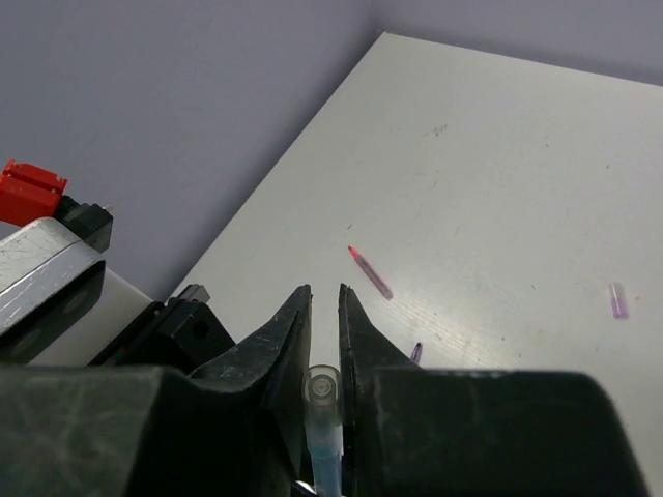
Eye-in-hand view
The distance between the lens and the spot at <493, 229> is twenty-two inches.
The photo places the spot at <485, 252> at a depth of twenty-two inches.
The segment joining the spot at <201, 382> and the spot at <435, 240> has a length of twenty-one inches.
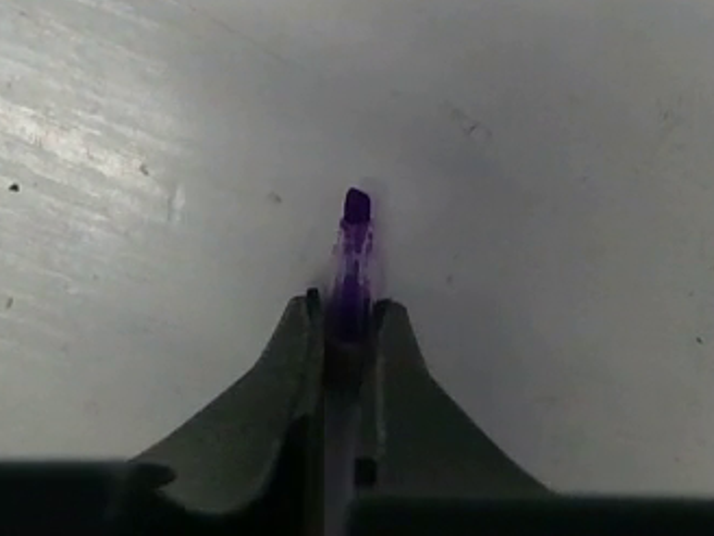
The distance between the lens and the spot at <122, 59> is five inches.
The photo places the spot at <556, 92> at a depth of six inches.
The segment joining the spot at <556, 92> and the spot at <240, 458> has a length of four inches.
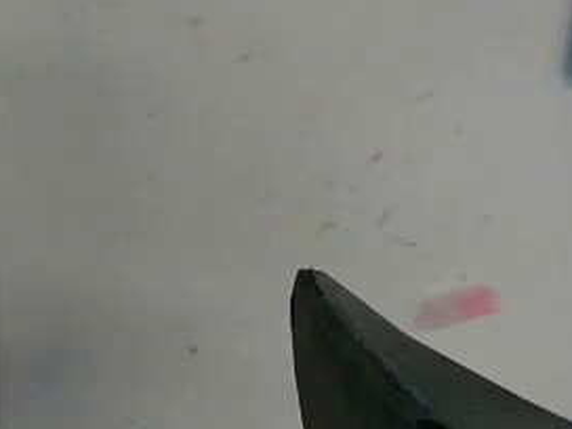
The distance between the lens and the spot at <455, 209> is sixteen inches.
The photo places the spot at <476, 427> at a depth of three inches.
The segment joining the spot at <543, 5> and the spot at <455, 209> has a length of four inches.
